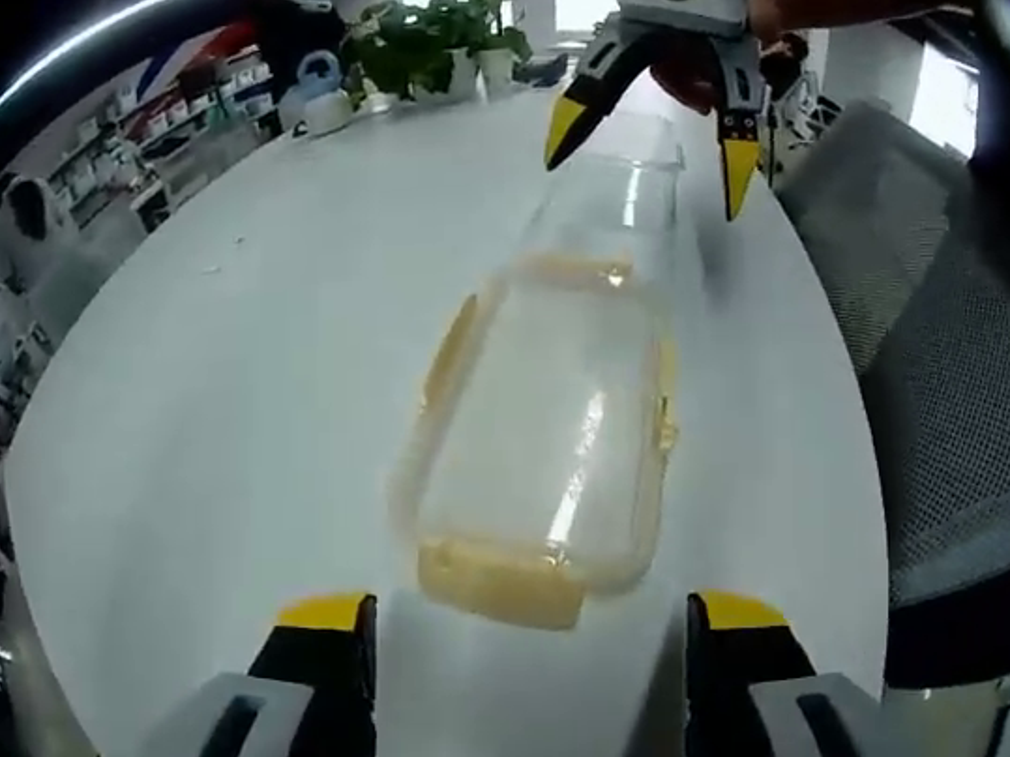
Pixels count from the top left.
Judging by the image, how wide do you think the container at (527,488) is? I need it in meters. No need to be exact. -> 0.12 meters
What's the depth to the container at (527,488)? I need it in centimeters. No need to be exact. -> 17 centimeters
